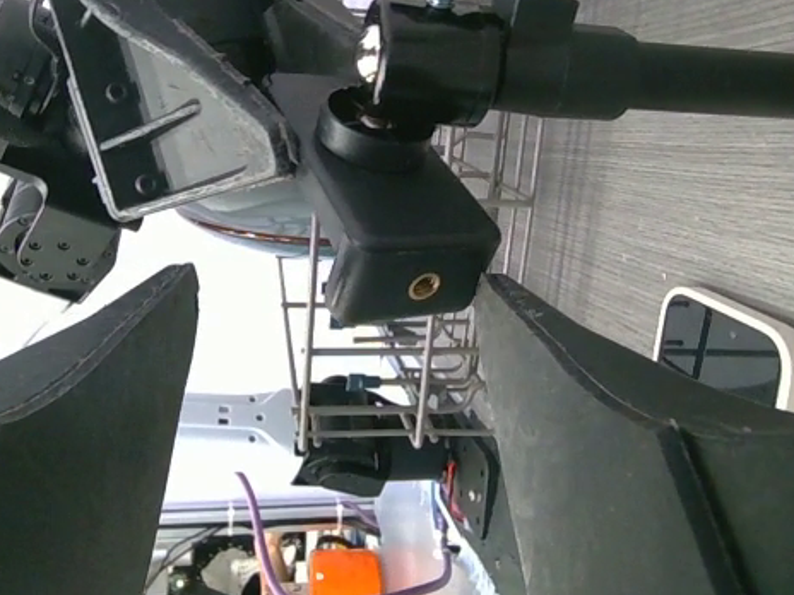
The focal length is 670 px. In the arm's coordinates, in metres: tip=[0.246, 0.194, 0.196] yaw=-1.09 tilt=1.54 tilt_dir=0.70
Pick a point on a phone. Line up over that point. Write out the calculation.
Phone: pixel (738, 349)
Going straight down, the gripper lands at: (334, 283)
Offset right in the image ≈ -0.086 m, ignoring height (the point only appears right of the landing spot because of the viewpoint)
Offset up in the image ≈ 0.015 m, ignoring height (the point only appears below the landing spot because of the viewpoint)
Image right, in the arm's axes = (cos(yaw), sin(yaw)) = (cos(-1.09), sin(-1.09)) = (0.462, -0.887)
Image up, in the arm's axes = (-sin(yaw), cos(yaw)) = (0.887, 0.462)
Move = offset right × image right + offset up × image up = -0.086 × (0.462, -0.887) + 0.015 × (0.887, 0.462) = (-0.026, 0.083) m
New position = tip + move = (0.246, 0.194) + (-0.026, 0.083) = (0.220, 0.277) m
Length of the move = √((-0.026)² + 0.083²) = 0.087 m
Lined up already (within 0.02 m)? 0.087 ≥ 0.02, so no
